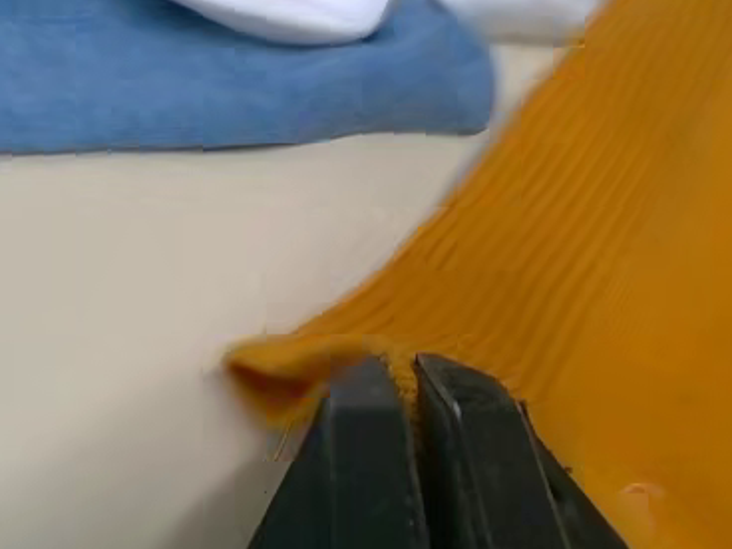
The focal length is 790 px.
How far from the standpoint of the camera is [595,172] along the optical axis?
15.2 centimetres

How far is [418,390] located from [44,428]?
2.90 inches

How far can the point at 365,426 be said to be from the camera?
0.072 meters

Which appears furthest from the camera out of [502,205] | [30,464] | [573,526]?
[502,205]

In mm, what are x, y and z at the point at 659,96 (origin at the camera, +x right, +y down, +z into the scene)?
(60, -36, 164)

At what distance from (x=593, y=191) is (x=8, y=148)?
11.8cm

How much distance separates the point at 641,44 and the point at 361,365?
12.5 centimetres

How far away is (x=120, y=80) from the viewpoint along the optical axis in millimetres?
176

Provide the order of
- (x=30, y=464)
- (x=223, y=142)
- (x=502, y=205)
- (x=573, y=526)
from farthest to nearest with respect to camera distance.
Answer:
(x=223, y=142)
(x=502, y=205)
(x=30, y=464)
(x=573, y=526)

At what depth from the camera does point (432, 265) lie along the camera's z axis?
0.146 metres

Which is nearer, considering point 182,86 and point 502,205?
point 502,205

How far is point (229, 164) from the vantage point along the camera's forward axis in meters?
0.180

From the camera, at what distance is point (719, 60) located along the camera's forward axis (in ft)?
0.548

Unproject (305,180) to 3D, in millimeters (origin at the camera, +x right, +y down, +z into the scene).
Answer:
(-14, -22, 183)

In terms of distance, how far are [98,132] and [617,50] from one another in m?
0.117

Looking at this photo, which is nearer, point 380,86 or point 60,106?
point 60,106

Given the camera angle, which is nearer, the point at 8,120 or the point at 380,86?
the point at 8,120

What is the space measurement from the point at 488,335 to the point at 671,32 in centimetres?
9.3

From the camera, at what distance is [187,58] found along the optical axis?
0.610 ft

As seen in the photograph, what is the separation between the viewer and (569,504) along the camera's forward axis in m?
0.069

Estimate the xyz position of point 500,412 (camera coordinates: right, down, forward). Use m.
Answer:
(0.013, 0.013, 0.076)

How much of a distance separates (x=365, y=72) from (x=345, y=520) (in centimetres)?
15.4

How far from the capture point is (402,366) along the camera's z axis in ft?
0.300
